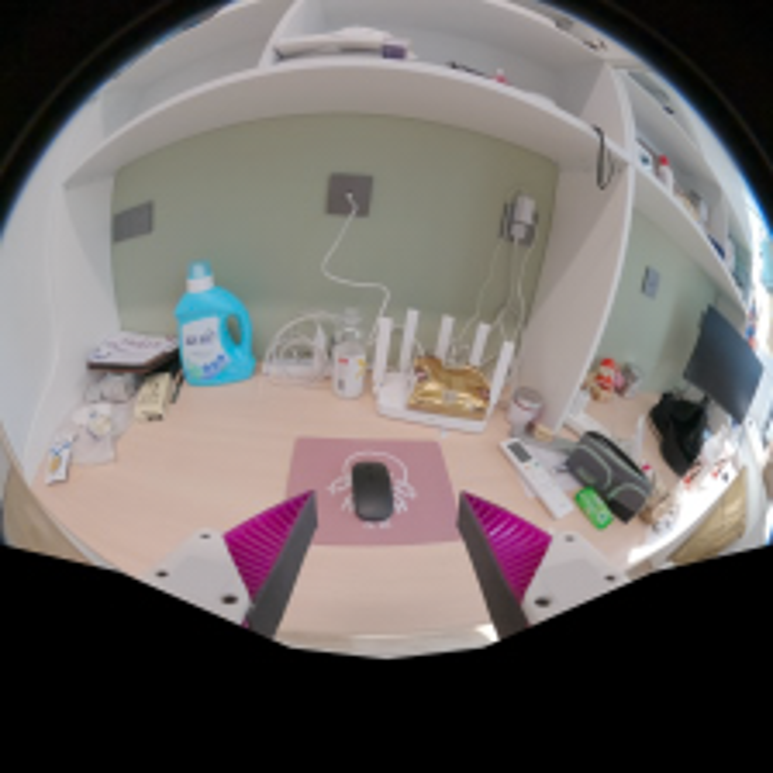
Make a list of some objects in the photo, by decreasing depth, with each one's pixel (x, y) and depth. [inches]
- clear plastic bottle: [350, 343]; 22.5 in
- blue detergent bottle: [208, 357]; 22.5 in
- gold foil package: [464, 391]; 22.1 in
- pink mouse pad: [426, 502]; 17.3 in
- white remote control: [553, 498]; 17.1 in
- gray zippered pouch: [598, 464]; 17.0 in
- black computer mouse: [370, 481]; 16.9 in
- green packet: [588, 502]; 16.5 in

